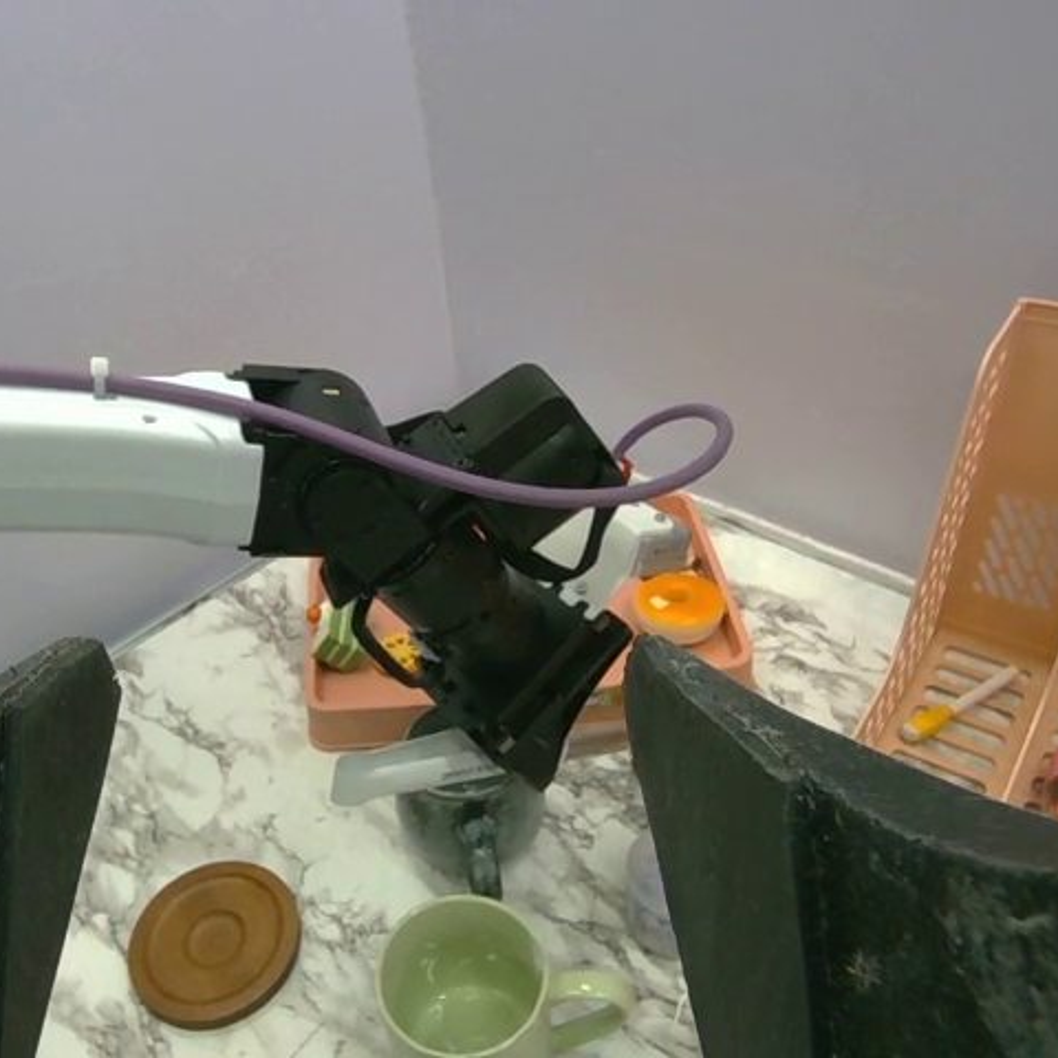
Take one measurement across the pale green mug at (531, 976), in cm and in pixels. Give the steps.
Actual size ≈ 12.4 cm
Edge pixels: (378, 976), (622, 976)
Size in pixels = 622 − 378 = 244 px
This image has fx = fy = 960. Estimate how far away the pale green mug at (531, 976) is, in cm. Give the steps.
Depth = focal length × actual size ÷ size in pixels = 960 × 12.4 ÷ 244 = 48.8 cm
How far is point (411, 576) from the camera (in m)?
0.417
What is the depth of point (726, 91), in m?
0.697
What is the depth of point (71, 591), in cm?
85.6
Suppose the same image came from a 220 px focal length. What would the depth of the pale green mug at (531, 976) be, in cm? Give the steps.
Depth = focal length × actual size ÷ size in pixels = 220 × 12.4 ÷ 244 = 11.2 cm
